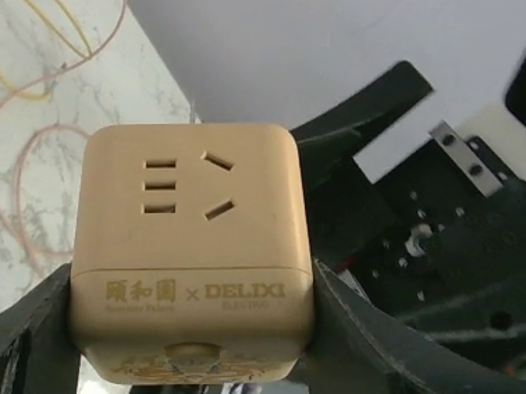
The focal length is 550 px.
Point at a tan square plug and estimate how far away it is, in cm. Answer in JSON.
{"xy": [195, 279], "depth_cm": 12.0}
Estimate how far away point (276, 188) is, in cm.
13.2
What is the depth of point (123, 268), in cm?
12.2
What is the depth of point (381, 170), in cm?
80.4
